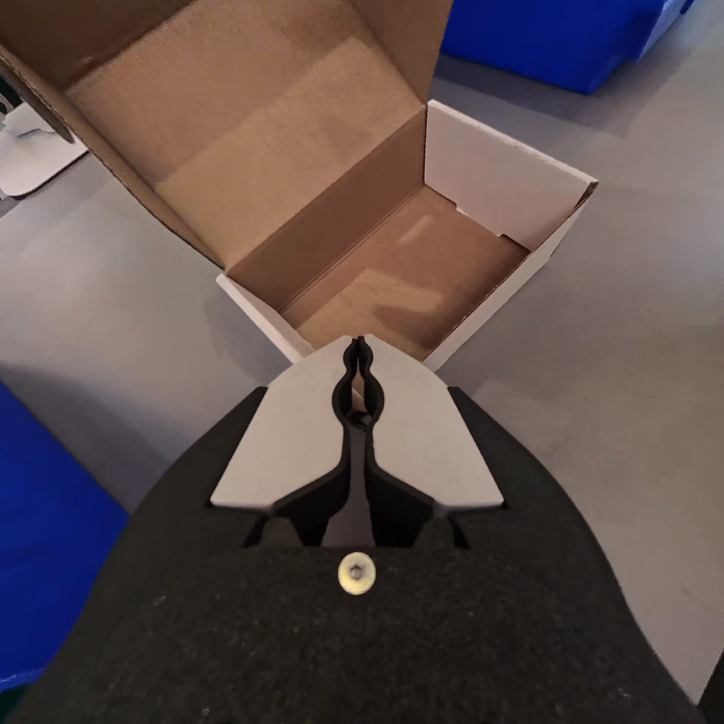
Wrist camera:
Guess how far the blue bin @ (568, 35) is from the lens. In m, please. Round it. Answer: About 0.21 m.
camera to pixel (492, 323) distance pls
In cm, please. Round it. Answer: About 18 cm.
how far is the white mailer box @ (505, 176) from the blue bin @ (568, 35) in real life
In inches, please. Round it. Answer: About 6 in.
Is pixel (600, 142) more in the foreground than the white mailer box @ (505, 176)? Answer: No.
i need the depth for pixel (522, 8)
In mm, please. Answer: About 217 mm.
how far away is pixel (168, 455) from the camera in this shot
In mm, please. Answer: About 184 mm.
